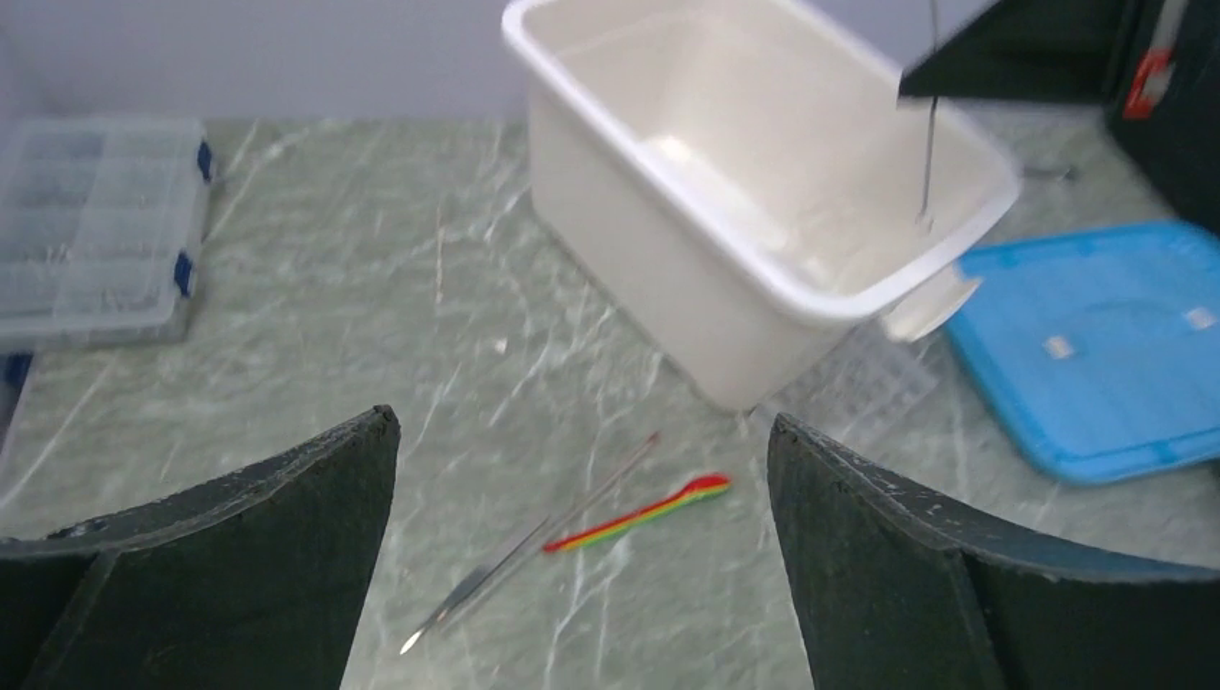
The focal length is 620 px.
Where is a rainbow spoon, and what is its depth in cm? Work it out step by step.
Position in the image: (640, 515)
Edges: (544, 550), (728, 477)
Apparent size = √((728 - 544)² + (550 - 477)²) = 198 px
Actual size ≈ 14.2 cm
Distance from the camera = focal length × actual size / apparent size = 620 × 14.2 / 198 = 44.5 cm
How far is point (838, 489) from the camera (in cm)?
10.2
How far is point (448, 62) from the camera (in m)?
0.575
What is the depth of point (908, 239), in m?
0.498
